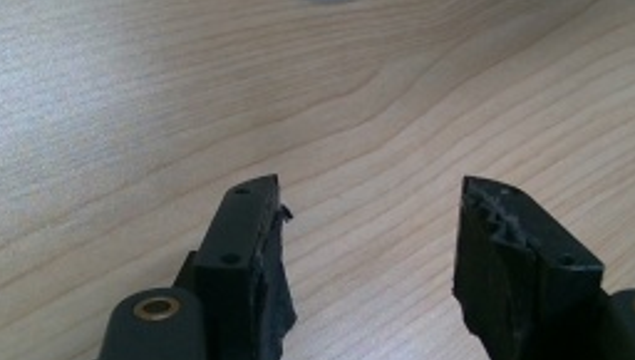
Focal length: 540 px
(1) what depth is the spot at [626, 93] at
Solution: about 22.7 centimeters
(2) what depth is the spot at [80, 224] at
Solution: about 12.5 centimeters
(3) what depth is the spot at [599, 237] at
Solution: about 21.1 centimeters
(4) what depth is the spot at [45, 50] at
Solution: about 12.5 centimeters
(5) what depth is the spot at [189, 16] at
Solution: about 14.2 centimeters
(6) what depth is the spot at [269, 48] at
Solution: about 15.2 centimeters
